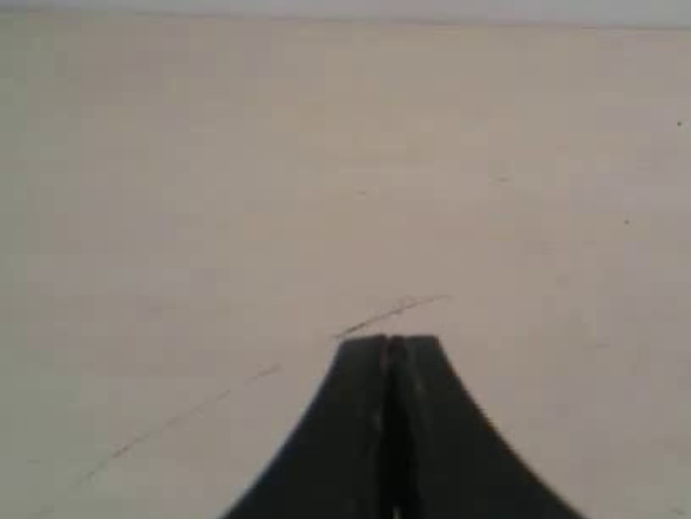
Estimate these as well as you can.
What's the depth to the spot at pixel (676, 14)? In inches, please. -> Close to 25.5in.
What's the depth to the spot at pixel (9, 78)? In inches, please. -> Close to 22.7in.
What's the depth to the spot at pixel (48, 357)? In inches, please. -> Close to 14.7in.
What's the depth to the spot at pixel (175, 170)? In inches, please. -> Close to 19.2in.
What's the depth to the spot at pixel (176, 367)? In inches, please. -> Close to 14.5in.
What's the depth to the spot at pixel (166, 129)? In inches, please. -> Close to 20.7in.
